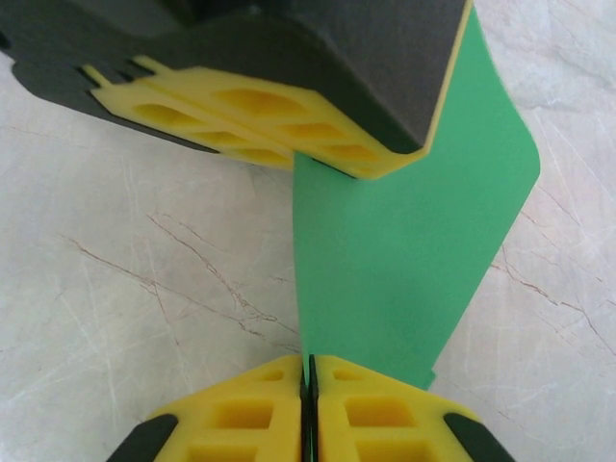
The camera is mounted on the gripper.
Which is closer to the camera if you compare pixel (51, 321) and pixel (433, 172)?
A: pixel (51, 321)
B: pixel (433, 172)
A
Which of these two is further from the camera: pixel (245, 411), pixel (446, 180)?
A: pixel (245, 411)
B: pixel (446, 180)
B
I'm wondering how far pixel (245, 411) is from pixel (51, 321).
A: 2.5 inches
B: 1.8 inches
A
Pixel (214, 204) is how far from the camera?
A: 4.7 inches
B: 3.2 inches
A
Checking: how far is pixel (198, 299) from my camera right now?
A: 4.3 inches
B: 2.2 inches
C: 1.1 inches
A
